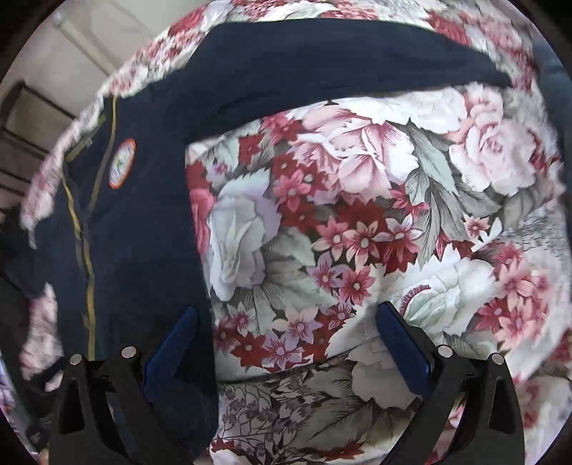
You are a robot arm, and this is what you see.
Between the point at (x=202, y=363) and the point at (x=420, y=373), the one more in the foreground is the point at (x=420, y=373).
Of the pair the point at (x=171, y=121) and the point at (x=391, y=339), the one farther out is the point at (x=171, y=121).
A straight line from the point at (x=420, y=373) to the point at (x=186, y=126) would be 22.5 cm long.
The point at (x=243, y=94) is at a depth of 14.9 cm.
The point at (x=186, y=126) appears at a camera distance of 15.7 cm.
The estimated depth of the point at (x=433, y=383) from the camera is 5.1 cm.
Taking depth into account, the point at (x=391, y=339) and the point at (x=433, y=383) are 3.8 cm apart.
